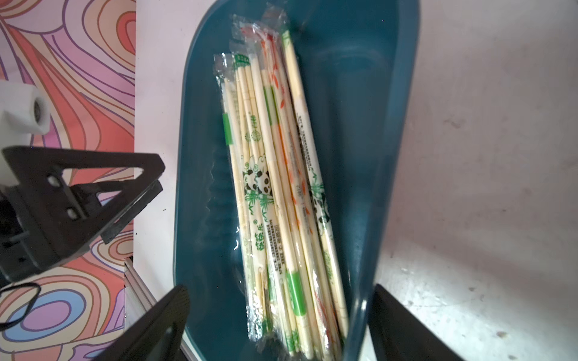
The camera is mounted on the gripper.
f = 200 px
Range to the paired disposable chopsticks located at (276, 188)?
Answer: approximately 5.8in
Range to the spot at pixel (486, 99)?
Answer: approximately 3.9in
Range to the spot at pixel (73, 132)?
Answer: approximately 16.7in
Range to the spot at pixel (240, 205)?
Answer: approximately 7.0in
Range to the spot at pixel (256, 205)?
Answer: approximately 6.4in
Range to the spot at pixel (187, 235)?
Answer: approximately 7.6in
